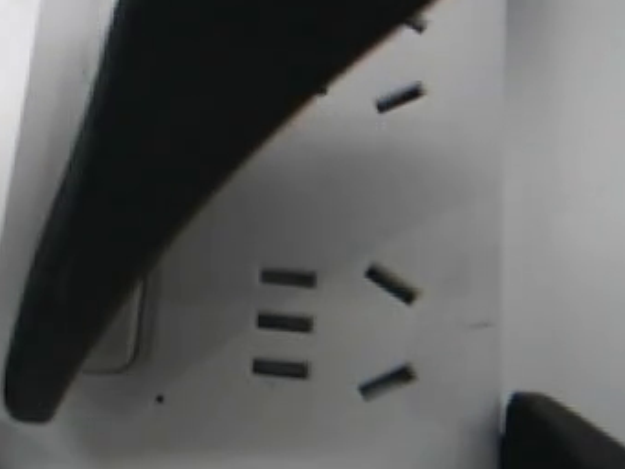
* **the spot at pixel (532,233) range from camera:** 15.9 centimetres
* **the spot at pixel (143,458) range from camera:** 10.2 centimetres
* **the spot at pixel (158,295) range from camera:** 10.7 centimetres
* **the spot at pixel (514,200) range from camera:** 16.0 centimetres
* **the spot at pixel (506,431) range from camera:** 11.5 centimetres
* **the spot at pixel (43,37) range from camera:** 11.8 centimetres
